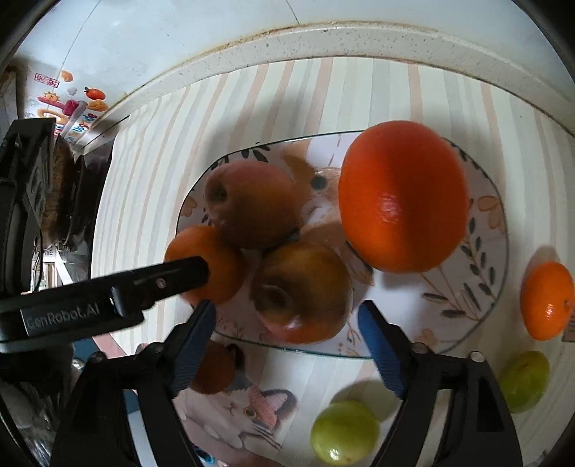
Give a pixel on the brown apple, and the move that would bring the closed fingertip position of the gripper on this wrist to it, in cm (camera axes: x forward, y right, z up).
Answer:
(302, 291), offset (-1.9, 0.7, 1.2)

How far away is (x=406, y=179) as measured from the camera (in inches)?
3.19

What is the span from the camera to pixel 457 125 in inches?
5.17

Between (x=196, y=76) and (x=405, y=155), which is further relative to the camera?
(x=196, y=76)

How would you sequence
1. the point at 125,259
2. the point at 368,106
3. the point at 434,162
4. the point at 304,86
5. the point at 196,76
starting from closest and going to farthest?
the point at 434,162 < the point at 368,106 < the point at 304,86 < the point at 196,76 < the point at 125,259

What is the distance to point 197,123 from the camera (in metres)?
0.242

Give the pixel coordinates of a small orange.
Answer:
(546, 300)

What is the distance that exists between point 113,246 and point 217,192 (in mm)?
320

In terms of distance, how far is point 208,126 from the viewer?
0.764ft

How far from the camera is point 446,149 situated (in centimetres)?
7.8

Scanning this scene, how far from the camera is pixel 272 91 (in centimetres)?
20.3

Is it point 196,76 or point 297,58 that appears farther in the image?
point 196,76

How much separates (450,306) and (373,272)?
0.215ft

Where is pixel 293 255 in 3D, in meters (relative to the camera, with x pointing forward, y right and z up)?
(0.118, 0.004, -0.006)

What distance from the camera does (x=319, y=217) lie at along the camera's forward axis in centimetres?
16.7

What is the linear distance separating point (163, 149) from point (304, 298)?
0.292 metres

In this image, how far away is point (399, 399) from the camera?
13.5 centimetres

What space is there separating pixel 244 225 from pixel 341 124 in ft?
0.419

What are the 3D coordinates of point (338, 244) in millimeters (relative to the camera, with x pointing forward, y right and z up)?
(161, 38, -1)
